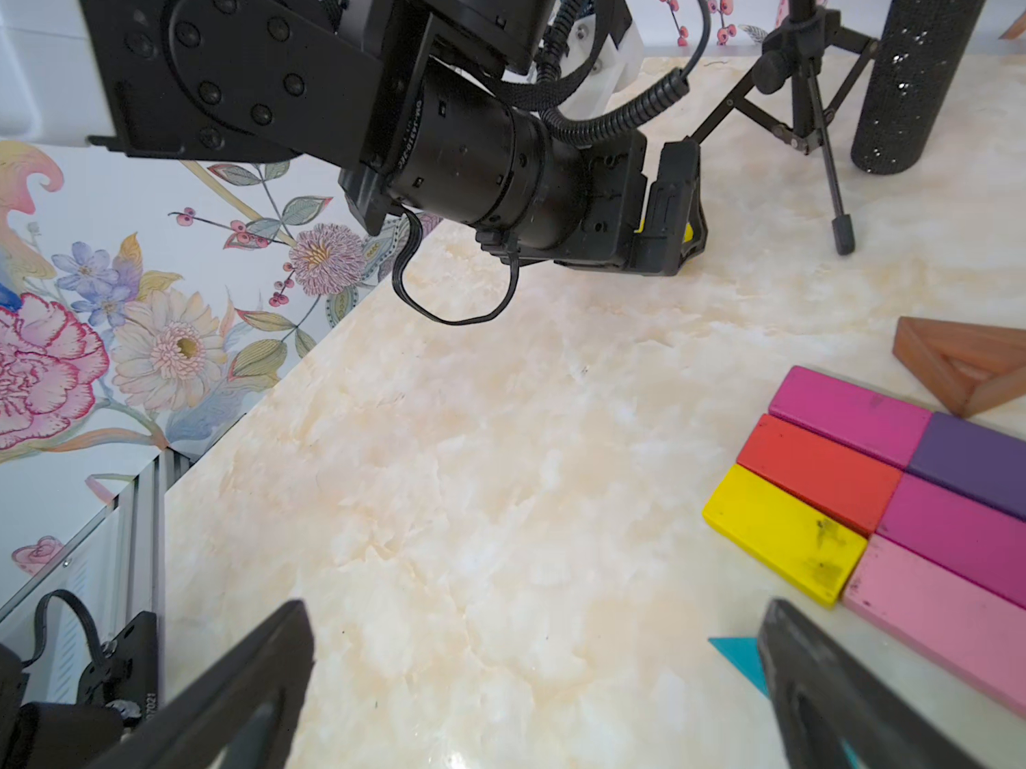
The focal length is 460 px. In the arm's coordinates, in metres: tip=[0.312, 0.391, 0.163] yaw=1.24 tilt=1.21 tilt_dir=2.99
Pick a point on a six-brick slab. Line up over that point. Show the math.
Six-brick slab: at (924, 504)
Spot straight below the gripper: (685, 717)
Offset right in the picture ≈ 0.113 m
Offset up in the picture ≈ 0.062 m
Picture right, in the arm's axes = (cos(yaw), sin(yaw)) = (cos(1.24), sin(1.24)) = (0.325, 0.946)
Picture up, in the arm's axes = (-sin(yaw), cos(yaw)) = (-0.946, 0.325)
Move = offset right × picture right + offset up × picture up = 0.113 × (0.325, 0.946) + 0.062 × (-0.946, 0.325) = (-0.022, 0.127) m
New position = tip + move = (0.312, 0.391) + (-0.022, 0.127) = (0.290, 0.518) m
Length of the move = √((-0.022)² + 0.127²) = 0.129 m
Lined up already (within 0.02 m)? 0.129 ≥ 0.02, so no
